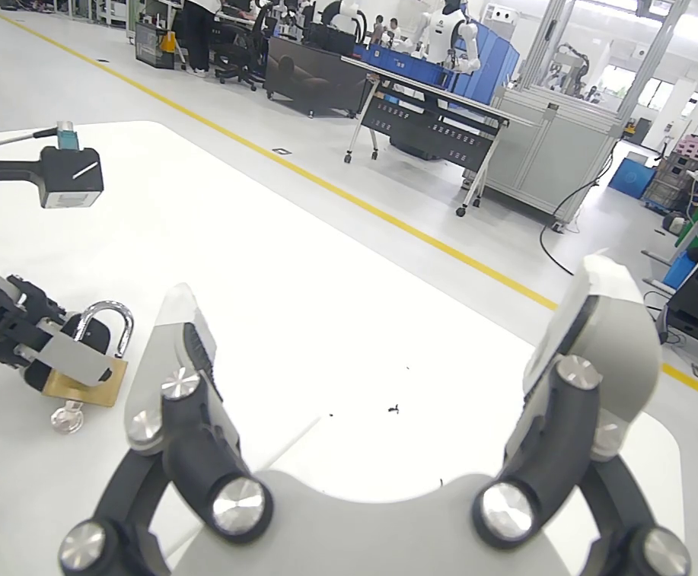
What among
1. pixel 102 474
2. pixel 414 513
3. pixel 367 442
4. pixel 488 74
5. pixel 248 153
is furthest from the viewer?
pixel 488 74

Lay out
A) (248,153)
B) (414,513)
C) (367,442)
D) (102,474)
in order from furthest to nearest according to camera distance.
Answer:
(248,153) > (367,442) > (102,474) > (414,513)

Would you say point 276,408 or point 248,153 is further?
point 248,153

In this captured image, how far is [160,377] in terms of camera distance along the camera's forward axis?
3.63 inches

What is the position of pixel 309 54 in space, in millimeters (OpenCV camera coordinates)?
(-395, -2474, 3662)

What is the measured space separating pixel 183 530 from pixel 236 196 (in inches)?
17.77

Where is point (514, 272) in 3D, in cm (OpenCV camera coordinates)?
(101.8, -9.7, 214.7)

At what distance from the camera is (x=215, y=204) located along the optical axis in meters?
0.530

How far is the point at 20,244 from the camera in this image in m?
0.374

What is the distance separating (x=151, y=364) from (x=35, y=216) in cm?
46.5

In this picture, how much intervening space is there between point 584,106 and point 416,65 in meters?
1.311

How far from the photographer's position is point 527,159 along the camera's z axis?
2831 millimetres

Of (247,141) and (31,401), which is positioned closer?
(31,401)

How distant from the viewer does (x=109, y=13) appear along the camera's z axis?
4.599 m

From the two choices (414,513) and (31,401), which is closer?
(414,513)

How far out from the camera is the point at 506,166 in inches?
115.75

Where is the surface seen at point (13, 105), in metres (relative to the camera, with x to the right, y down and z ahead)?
(-2.292, -1.234, 2.303)

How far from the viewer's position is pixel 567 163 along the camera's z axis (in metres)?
2.696

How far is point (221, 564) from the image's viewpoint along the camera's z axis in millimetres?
54

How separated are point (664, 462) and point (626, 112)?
10.215 ft

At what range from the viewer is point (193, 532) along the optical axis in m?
0.226

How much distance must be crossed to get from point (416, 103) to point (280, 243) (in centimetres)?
258.7

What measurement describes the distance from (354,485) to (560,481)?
0.778 feet
